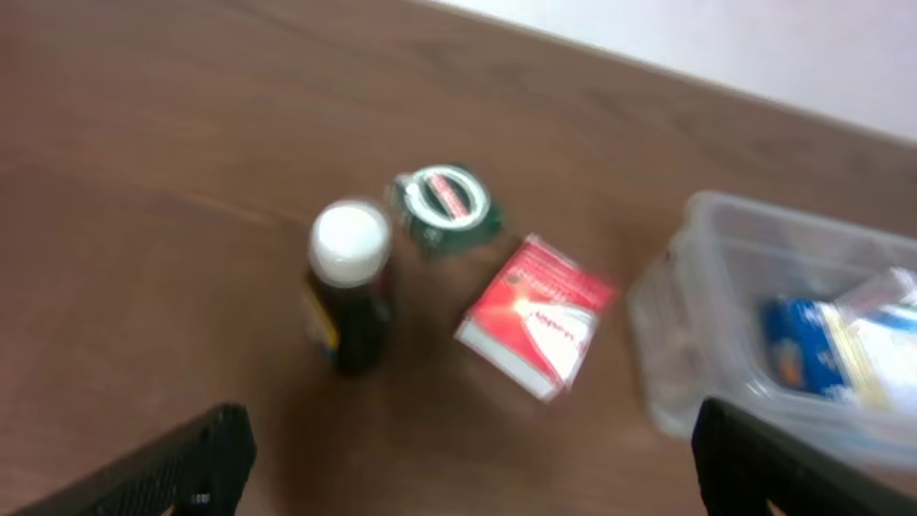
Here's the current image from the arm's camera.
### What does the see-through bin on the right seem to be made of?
It seems to be made of clear plastic.

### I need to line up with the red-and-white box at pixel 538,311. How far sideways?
2 inches to the right

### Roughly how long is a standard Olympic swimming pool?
A standard Olympic swimming pool is 50 metres long.

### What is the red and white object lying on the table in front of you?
A small box

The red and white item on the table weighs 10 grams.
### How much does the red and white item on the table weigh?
10 grams

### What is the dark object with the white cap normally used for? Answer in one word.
Storage

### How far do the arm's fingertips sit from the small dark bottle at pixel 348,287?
around 4 inches

